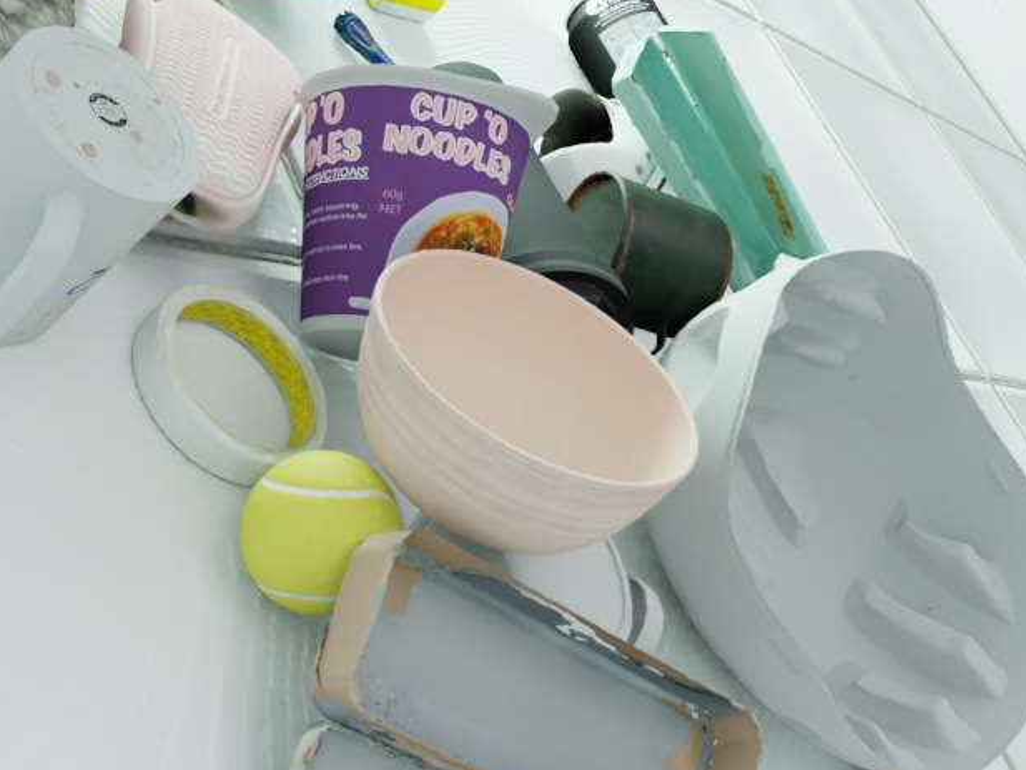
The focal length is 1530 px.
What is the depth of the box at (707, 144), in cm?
100.6
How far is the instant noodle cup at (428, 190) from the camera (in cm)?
73.8
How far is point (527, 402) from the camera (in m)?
0.606
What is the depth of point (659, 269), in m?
0.855
